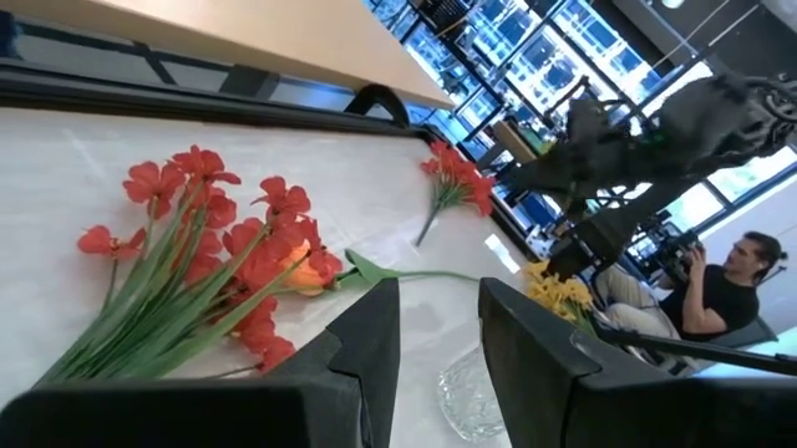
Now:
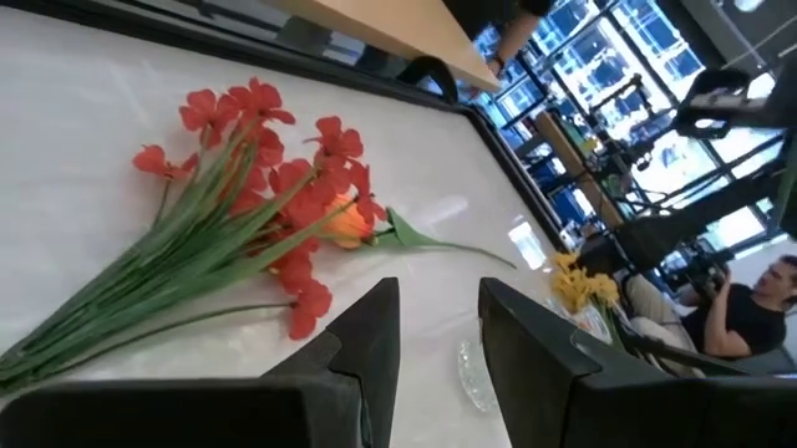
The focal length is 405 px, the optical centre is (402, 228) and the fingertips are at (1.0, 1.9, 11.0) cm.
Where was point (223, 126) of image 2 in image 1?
[170, 194]
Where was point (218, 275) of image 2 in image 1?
[175, 352]
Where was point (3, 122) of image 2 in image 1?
out of view
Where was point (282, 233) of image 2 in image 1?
[239, 297]
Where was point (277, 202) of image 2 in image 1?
[231, 265]
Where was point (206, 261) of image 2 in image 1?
[162, 339]
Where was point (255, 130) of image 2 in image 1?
[203, 195]
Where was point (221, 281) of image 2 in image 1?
[178, 358]
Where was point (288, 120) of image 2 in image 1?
[234, 180]
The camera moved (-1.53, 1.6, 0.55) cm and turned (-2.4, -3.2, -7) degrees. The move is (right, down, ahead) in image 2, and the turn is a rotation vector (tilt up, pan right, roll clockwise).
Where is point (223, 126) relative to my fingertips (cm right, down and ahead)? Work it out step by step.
Match in image 1: (170, 194)
Lens distortion: small
With the camera's turn undone = (170, 194) rotated by (2.4, 3.2, 7) degrees = (205, 152)
Parallax in y = 152 - 126 = 26 px
Pixels from centre = 152 - 228 = -76 px
Depth = (focal length * move down - pixels from centre * move ahead) / parallax = (405 * 1.6 - (-76) * 0.55) / 26 = (648 - (-41.8)) / 26 = 689.8 / 26 = 26.5 cm
Right of the camera = (x - centre x) * depth / focal length = (223 - 402) * 26.5 / 405 = -11.7 cm
Down from the camera = (y - centre y) * depth / focal length = (126 - 228) * 26.5 / 405 = -6.7 cm
Offset = (right, down, depth) - fingertips = (-11.7, -6.7, 26.5) - (1.0, 1.9, 11.0) = (-12.7, -8.6, 15.5) cm
Is that point where the fingertips would close? no
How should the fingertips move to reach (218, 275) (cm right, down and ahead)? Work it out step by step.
Match in image 1: (175, 352)
Lens distortion: small
With the camera's turn undone = (175, 352) rotated by (2.4, 3.2, 7) degrees = (194, 304)
Parallax in y = 304 - 275 = 29 px
Pixels from centre = 304 - 228 = 76 px
Depth = (focal length * move down - pixels from centre * move ahead) / parallax = (405 * 1.6 - 76 * 0.55) / 29 = (648 - 41.8) / 29 = 606.2 / 29 = 20.9 cm
Right of the camera = (x - centre x) * depth / focal length = (218 - 402) * 20.9 / 405 = -9.5 cm
Down from the camera = (y - centre y) * depth / focal length = (275 - 228) * 20.9 / 405 = 2.4 cm
Offset = (right, down, depth) - fingertips = (-9.5, 2.4, 20.9) - (1.0, 1.9, 11.0) = (-10.5, 0.5, 9.9) cm
Is that point where the fingertips would close? no
